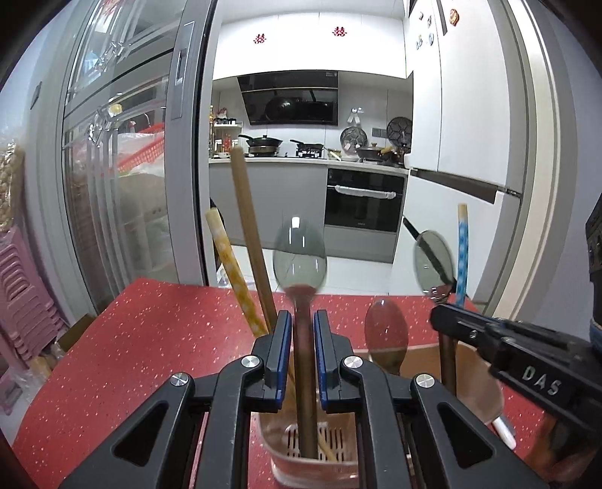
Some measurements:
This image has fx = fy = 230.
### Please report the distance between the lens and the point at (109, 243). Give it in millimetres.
498 mm

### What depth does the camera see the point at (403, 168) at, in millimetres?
1675 mm

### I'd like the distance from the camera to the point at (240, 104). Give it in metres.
1.986 m

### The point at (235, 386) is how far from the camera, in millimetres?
65 mm

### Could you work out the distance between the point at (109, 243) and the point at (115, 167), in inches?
8.6 in

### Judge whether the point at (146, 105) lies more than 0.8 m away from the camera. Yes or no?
no

